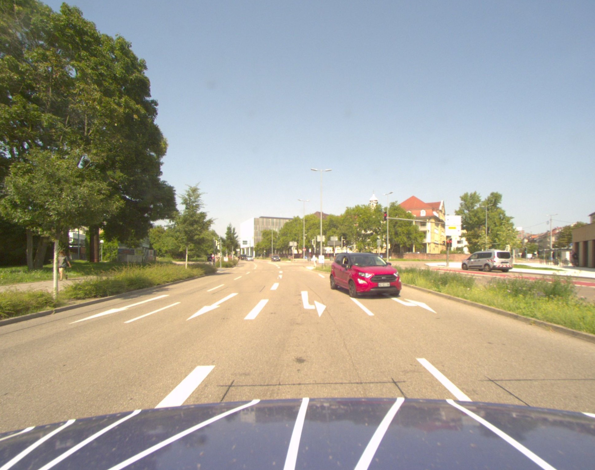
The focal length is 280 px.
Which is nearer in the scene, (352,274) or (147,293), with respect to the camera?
(352,274)

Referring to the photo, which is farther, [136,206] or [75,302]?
[136,206]

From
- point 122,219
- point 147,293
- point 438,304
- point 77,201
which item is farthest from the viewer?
point 122,219

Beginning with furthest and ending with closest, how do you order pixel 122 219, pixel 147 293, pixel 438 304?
pixel 122 219 > pixel 147 293 > pixel 438 304

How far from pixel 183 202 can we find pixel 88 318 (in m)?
14.1

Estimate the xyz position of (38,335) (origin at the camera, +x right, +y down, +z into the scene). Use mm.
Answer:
(-5917, 2324, 6443)

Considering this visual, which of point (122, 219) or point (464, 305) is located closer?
point (464, 305)

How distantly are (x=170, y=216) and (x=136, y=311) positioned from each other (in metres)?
13.8

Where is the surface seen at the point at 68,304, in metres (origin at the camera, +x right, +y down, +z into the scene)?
(-7.99, 2.48, 9.92)

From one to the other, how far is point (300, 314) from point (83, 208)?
320 inches

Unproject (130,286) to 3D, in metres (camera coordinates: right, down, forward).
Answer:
(-7.78, 2.44, 13.22)

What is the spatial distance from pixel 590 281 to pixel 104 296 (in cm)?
2529

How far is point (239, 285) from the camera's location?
15874 mm

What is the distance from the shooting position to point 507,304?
7057mm

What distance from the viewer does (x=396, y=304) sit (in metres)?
8.85

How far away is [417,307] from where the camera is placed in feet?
27.1

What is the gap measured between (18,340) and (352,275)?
892 cm

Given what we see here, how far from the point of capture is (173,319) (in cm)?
770

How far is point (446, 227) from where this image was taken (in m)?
32.5

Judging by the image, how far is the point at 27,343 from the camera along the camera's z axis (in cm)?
581

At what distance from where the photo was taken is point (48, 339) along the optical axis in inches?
241

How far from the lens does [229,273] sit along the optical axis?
26.0 metres

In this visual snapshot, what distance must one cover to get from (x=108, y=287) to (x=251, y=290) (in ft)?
18.6
